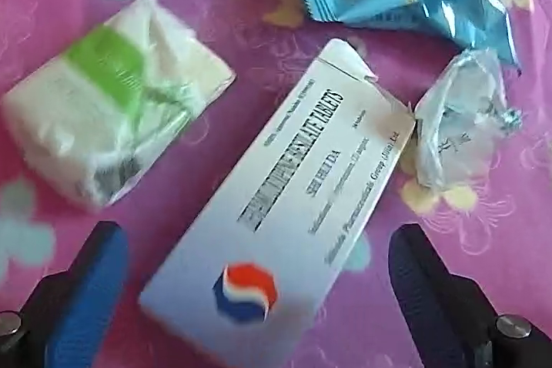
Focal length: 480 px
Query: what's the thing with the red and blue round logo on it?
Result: it's a cardboard medicine box for tablets.
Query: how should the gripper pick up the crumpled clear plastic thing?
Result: close on it gently from both sides, since it's soft and could squash or slip.
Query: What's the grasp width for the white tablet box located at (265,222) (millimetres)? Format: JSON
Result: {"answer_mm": 45}
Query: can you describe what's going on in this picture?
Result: a gripper's two dark jaws are reaching over a few packaged items on a purple-pink patterned cloth. a pale carton lies between the jaws, with a white and green wrapped packet on the left. a crumpled clear plastic piece and part of a shiny blue wrapper are at the upper right.
